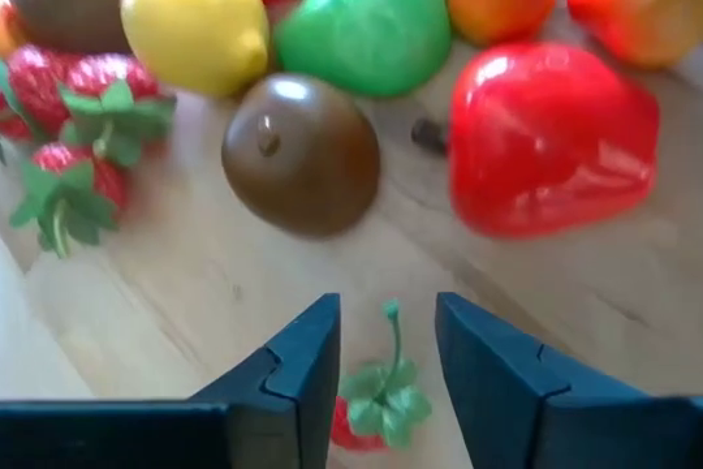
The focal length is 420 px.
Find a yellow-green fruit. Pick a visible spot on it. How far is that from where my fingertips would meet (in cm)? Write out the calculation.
Where the fingertips would meet: at (395, 305), depth: about 10.9 cm
Yellow-green fruit: at (197, 38), depth: about 12.6 cm
Ahead = object depth - fingertip depth = 12.6 - 10.9 = 1.7 cm
Right of the fingertips: about -5.8 cm
Down from the fingertips: about -7.7 cm
Straight-line distance = sqrt(ahead^2 + right^2 + down^2) = sqrt(1.7^2 + (-5.8)^2 + (-7.7)^2) = 9.8 cm
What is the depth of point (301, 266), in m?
0.144
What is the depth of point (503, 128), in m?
0.106
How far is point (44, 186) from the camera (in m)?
0.137
